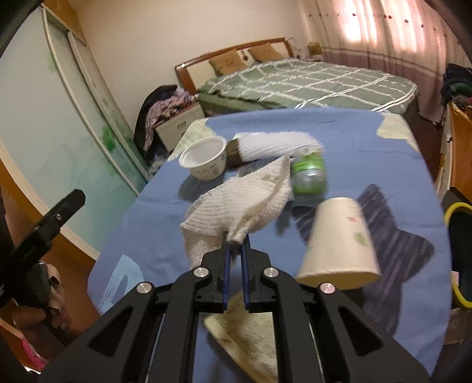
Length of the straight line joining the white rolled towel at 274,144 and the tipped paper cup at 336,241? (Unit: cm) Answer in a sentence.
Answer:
The white rolled towel at 274,144 and the tipped paper cup at 336,241 sit about 20.1 cm from each other.
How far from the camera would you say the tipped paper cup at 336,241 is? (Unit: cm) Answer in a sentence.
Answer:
From the viewpoint of this photo, the tipped paper cup at 336,241 is 13.7 cm away.
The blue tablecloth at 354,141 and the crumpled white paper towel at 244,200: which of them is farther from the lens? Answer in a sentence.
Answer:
Of the pair the blue tablecloth at 354,141 and the crumpled white paper towel at 244,200, the one farther out is the blue tablecloth.
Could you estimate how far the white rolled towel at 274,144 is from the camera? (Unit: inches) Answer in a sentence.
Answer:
The white rolled towel at 274,144 is at a depth of 11.6 in.
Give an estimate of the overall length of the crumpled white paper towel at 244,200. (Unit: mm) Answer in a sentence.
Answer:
The estimated length of the crumpled white paper towel at 244,200 is 94 mm.
